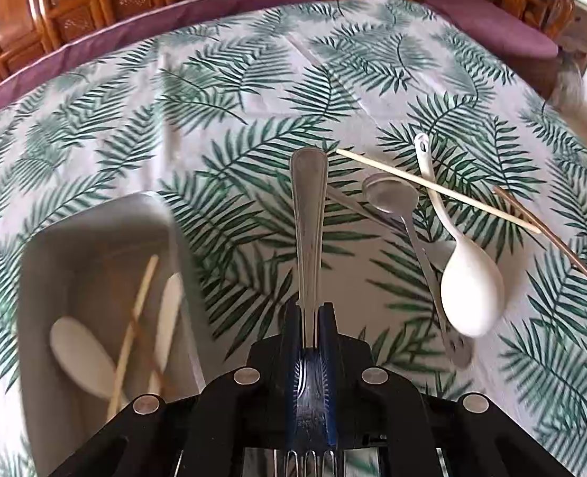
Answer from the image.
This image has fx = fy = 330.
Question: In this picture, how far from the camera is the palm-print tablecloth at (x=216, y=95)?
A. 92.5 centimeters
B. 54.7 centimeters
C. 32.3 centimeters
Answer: C

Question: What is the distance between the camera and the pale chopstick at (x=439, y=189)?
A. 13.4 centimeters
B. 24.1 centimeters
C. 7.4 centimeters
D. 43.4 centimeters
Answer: B

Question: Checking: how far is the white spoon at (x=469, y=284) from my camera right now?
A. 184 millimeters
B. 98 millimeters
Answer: A

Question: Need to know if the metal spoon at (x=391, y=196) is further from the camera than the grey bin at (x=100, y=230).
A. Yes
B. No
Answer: A

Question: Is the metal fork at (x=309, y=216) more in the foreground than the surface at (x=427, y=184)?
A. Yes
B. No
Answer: A

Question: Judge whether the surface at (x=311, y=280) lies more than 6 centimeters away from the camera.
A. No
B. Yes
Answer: B

